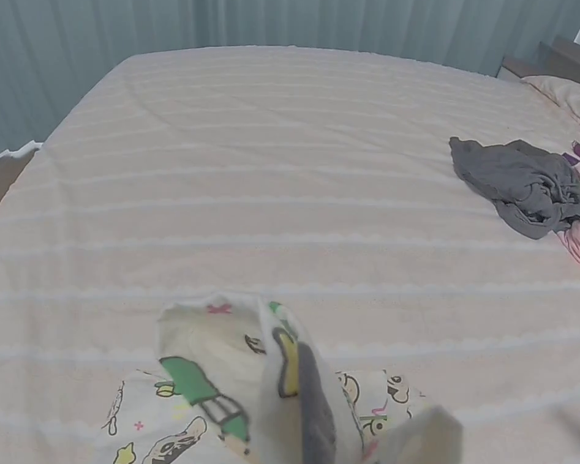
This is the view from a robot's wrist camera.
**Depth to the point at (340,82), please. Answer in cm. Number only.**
82.5

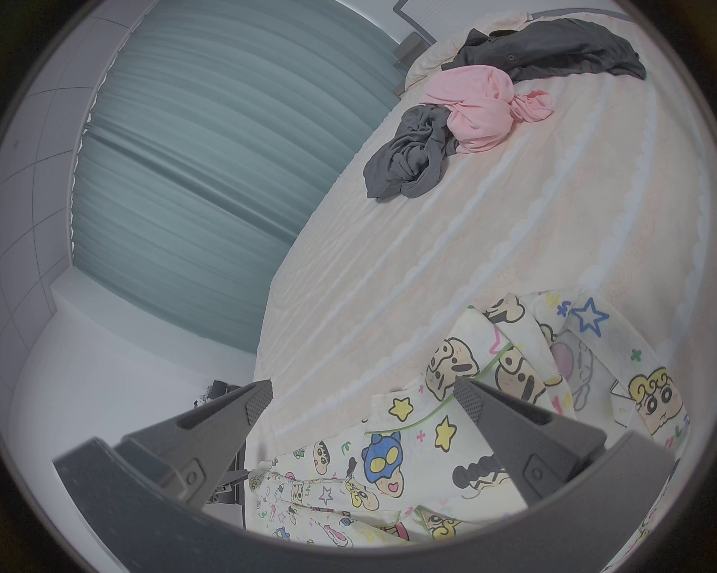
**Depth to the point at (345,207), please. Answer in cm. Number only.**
61.1

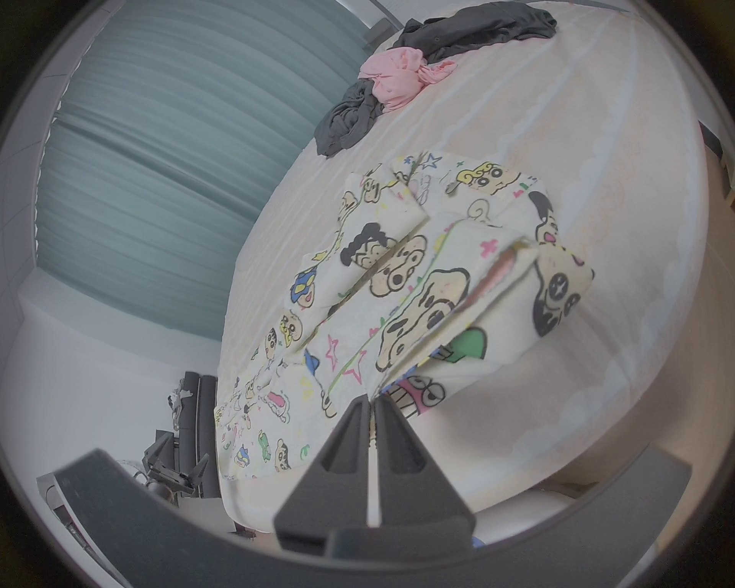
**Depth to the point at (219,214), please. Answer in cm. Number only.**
127.1

